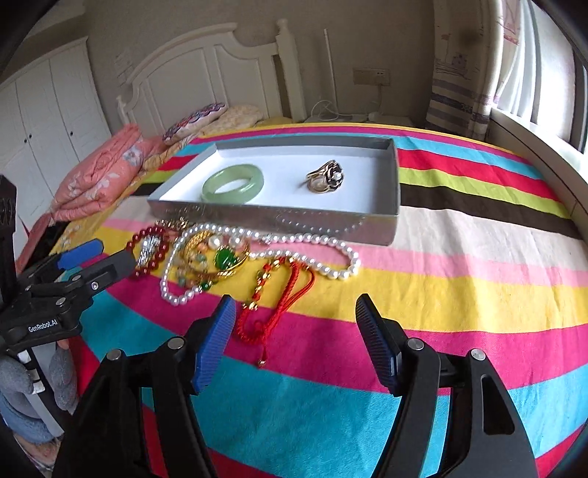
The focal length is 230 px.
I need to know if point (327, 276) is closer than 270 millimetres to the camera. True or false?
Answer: True.
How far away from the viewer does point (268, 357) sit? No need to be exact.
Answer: Roughly 129 millimetres.
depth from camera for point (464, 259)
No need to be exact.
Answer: Roughly 151 millimetres.
